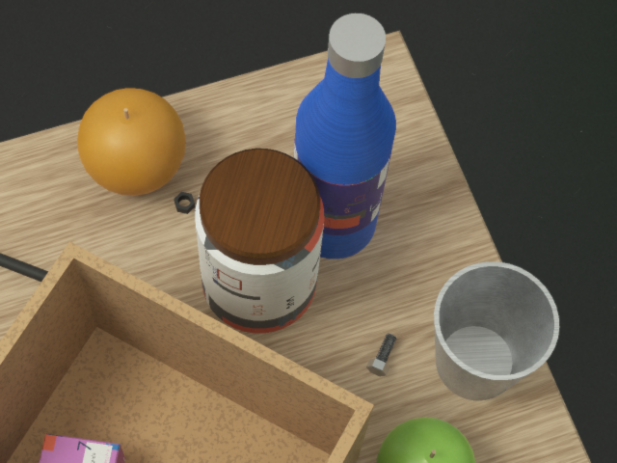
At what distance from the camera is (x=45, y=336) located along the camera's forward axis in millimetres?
755

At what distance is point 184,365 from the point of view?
0.809m

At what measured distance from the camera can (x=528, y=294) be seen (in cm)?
79.4

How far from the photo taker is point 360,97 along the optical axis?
70.1 centimetres

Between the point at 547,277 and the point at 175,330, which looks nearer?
the point at 175,330

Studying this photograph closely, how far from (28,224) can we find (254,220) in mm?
209

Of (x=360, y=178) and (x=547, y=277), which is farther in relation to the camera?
(x=547, y=277)

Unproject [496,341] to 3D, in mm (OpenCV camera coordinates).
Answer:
(125, 73, 846)

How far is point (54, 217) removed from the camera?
0.876 metres

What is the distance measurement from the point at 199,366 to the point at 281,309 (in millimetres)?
64

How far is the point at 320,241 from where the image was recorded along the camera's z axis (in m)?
0.771

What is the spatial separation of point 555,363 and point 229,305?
994 millimetres

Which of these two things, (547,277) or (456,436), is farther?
(547,277)

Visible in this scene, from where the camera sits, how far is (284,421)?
0.799 m

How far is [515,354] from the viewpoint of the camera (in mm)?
836

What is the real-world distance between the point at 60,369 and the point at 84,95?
1093 mm

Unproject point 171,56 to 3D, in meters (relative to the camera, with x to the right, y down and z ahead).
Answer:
(-0.204, -0.260, 1.887)

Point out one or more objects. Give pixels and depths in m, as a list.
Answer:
- jar (259,239): 0.734 m
- bolt (382,357): 0.833 m
